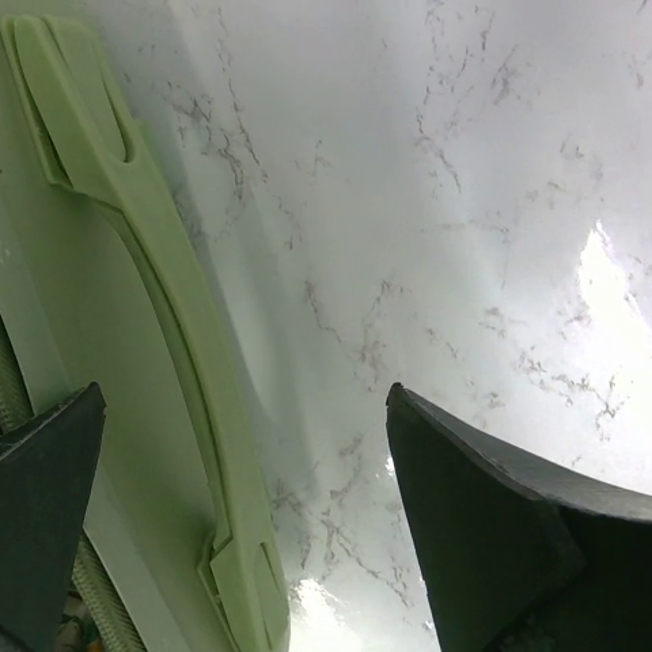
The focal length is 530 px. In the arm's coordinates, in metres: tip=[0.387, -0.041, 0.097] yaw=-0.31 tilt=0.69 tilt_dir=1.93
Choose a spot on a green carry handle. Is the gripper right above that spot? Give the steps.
Green carry handle: at (91, 146)
Going straight down, the gripper lands at: (335, 318)
Offset right in the image ~ -0.039 m
Offset up in the image ~ 0.068 m
Image right, in the arm's axes = (cos(yaw), sin(yaw)) = (cos(-0.31), sin(-0.31)) = (0.952, -0.305)
Image up, in the arm's axes = (-sin(yaw), cos(yaw)) = (0.305, 0.952)
Move = offset right * image right + offset up * image up = -0.039 * (0.952, -0.305) + 0.068 * (0.305, 0.952) = (-0.016, 0.077) m
New position = tip + move = (0.387, -0.041) + (-0.016, 0.077) = (0.371, 0.036) m
Distance to move = sqrt((-0.016)**2 + 0.077**2) = 0.079 m
Lined up (within 0.02 m)? 0.079 >= 0.02, so no
